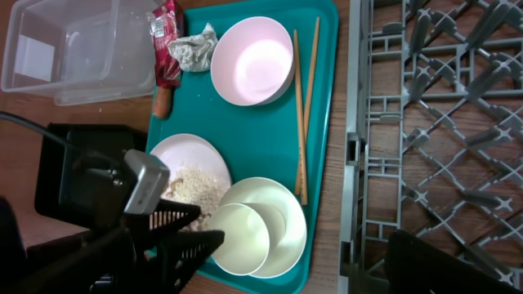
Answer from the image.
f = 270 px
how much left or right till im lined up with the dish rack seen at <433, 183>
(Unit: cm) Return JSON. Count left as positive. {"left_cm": -18.7}
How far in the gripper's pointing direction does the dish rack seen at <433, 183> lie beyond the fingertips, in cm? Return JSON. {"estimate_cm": 17.1}
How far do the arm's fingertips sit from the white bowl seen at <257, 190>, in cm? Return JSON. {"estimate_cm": 23.3}
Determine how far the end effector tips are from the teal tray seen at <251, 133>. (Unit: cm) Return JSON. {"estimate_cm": 29.7}
